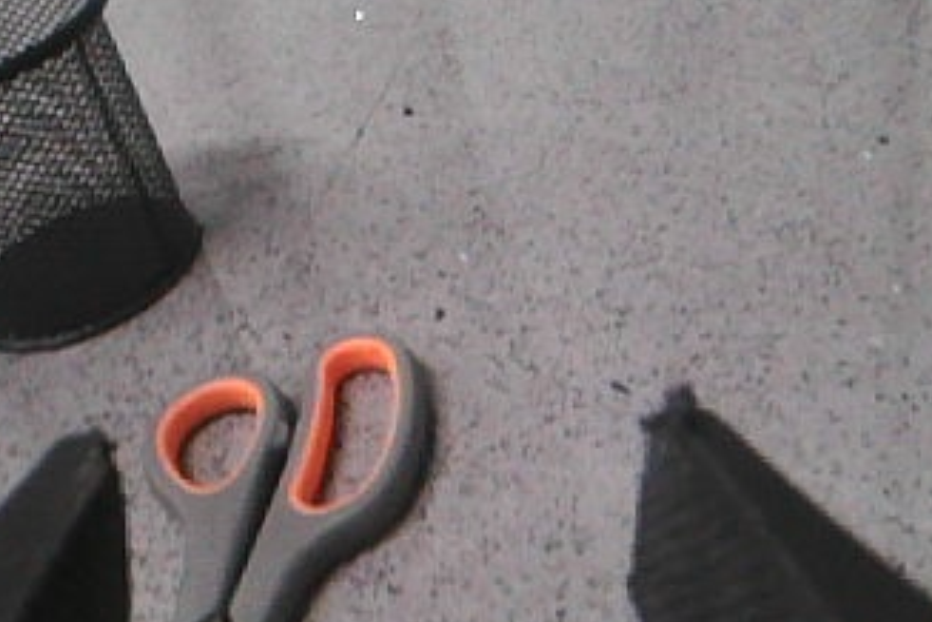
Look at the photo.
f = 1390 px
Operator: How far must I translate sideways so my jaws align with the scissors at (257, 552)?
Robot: 28 mm left to line up with the scissors at (257, 552).
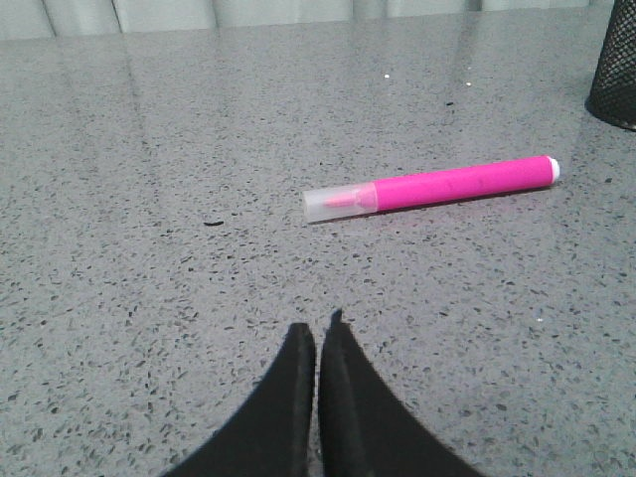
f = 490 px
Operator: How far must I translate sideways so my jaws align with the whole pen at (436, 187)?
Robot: 59 mm right to line up with the whole pen at (436, 187).
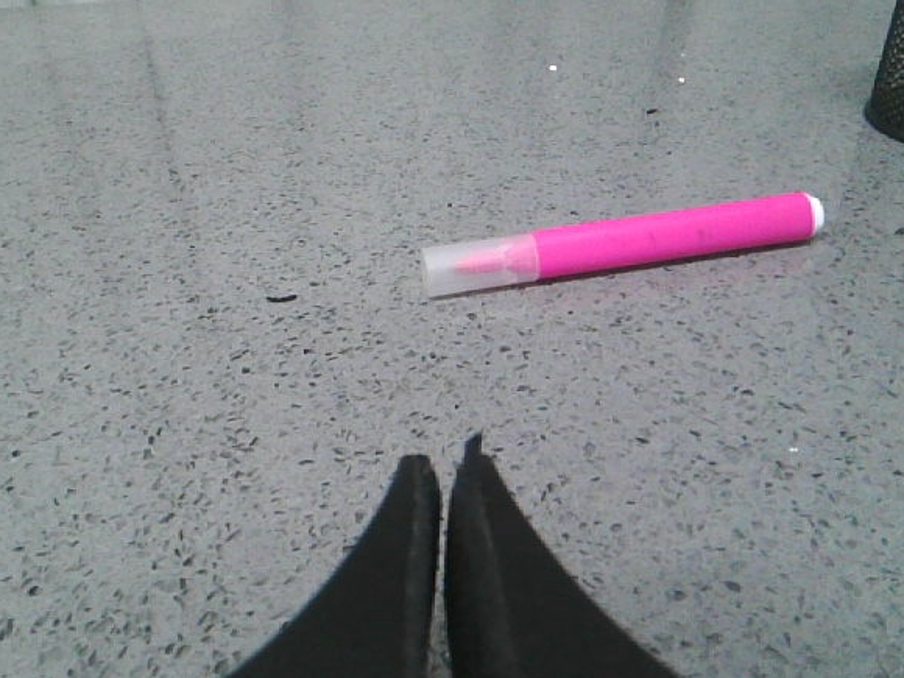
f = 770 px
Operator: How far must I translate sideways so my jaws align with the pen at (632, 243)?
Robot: 60 mm right to line up with the pen at (632, 243).
